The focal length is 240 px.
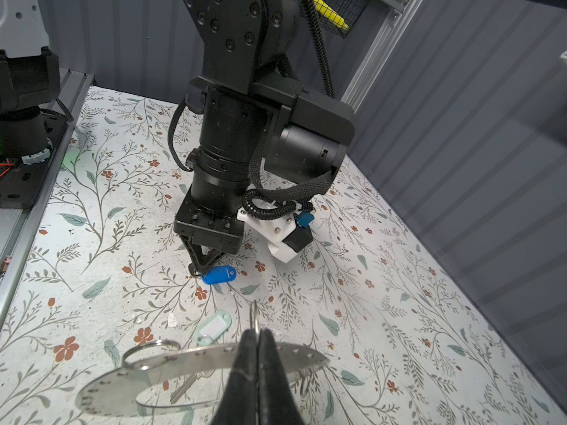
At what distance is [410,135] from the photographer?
67.5cm

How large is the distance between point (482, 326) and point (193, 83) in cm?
60.2

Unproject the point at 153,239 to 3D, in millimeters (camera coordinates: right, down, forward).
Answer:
(-176, 35, 307)

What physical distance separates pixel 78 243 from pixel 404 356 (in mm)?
453

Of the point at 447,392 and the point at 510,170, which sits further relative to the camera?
the point at 510,170

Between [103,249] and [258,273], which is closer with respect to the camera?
[103,249]

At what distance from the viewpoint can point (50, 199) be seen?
279 mm

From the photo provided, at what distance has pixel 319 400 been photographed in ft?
0.890

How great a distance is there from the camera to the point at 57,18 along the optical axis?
1.415 ft

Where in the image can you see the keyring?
(215, 327)

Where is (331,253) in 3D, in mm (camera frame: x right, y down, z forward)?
(82, 68, 444)

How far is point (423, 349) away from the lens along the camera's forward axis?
38.6 centimetres

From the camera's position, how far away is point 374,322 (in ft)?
1.246

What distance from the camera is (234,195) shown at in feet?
0.748

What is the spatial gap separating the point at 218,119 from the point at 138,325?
21.3 cm

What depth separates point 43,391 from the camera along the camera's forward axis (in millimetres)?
177

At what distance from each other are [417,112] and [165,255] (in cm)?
68.8

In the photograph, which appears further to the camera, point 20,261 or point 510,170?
point 510,170
